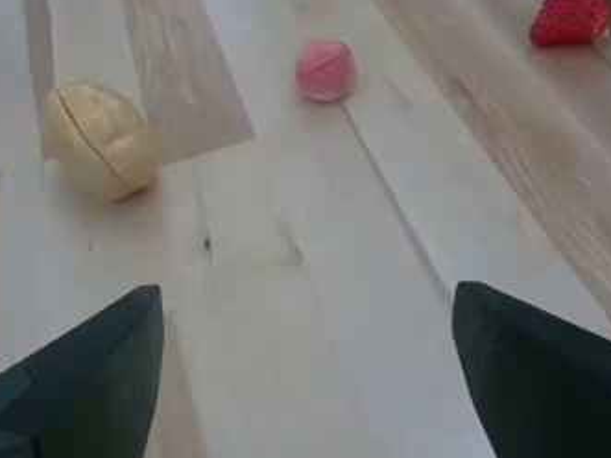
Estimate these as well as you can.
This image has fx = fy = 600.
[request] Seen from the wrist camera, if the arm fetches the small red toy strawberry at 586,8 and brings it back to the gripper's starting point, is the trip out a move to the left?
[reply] no
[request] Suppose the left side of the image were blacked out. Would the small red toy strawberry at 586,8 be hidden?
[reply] no
